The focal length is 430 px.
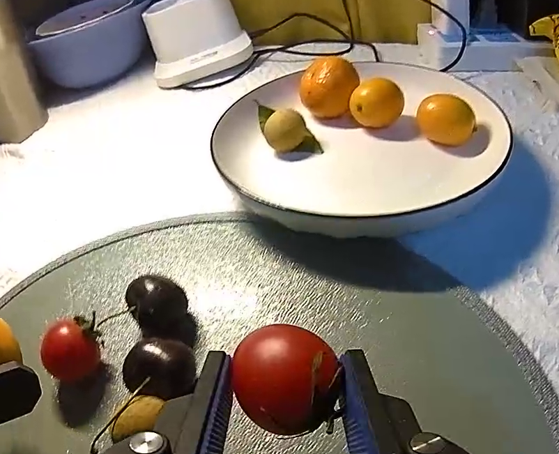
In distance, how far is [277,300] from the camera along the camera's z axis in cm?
18.9

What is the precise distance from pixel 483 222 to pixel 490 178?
30 millimetres

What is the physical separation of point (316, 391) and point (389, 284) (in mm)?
94

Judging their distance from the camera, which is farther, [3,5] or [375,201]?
[3,5]

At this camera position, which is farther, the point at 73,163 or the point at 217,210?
the point at 73,163

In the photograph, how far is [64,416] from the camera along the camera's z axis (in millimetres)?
157

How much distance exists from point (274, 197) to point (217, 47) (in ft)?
0.83

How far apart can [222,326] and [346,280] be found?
0.192ft

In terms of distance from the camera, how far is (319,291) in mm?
189

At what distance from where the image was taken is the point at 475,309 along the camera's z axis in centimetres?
16.7

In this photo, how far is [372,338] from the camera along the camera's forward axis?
16.6 centimetres

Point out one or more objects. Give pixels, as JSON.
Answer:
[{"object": "white plate", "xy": [430, 206]}, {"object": "dark cherries", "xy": [158, 331]}]

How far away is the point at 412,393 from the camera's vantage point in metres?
0.14

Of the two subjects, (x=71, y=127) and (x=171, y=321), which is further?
(x=71, y=127)

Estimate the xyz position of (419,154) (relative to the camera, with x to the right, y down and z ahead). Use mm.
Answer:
(84, -44, 248)

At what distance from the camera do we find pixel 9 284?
22.8 centimetres

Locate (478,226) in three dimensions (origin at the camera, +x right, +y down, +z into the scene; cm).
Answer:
(10.2, -0.1, 20.5)

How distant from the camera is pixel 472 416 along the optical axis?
0.13m
